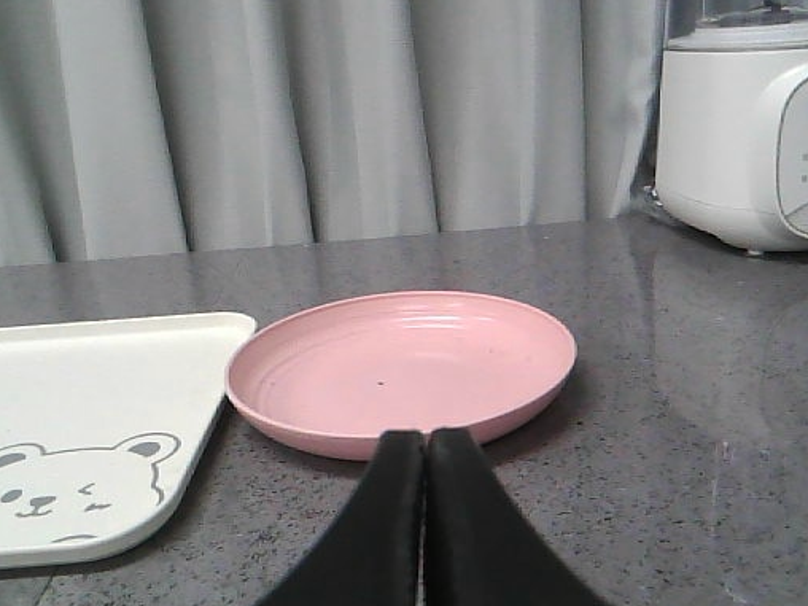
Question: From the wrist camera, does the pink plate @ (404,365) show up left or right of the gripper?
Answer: left

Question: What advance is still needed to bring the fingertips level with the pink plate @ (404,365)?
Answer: approximately 33.6 cm

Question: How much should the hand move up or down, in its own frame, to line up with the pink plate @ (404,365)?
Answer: down: 14.6 cm

